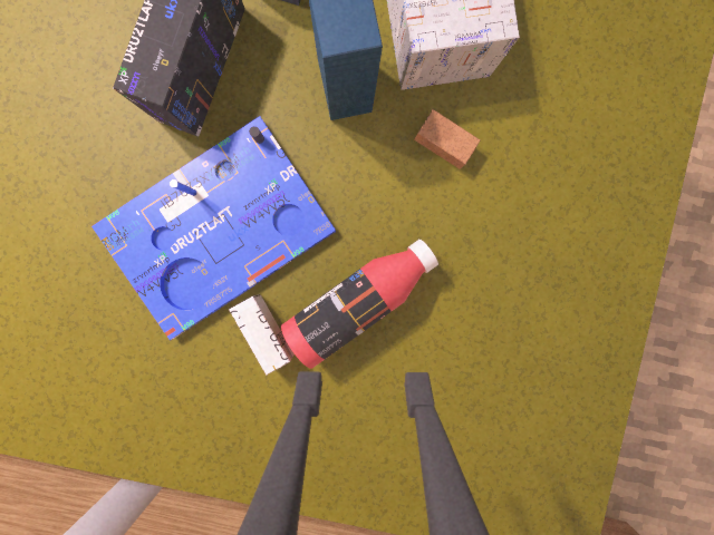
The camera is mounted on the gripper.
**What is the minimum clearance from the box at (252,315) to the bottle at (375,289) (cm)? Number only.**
1

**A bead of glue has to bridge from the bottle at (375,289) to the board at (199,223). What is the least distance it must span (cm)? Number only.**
5

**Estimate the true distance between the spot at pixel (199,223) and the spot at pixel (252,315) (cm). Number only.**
10

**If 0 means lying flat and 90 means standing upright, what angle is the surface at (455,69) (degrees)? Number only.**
90

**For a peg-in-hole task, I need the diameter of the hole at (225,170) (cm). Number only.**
2

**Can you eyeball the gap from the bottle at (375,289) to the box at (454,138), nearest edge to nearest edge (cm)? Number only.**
9

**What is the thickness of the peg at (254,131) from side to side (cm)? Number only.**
1

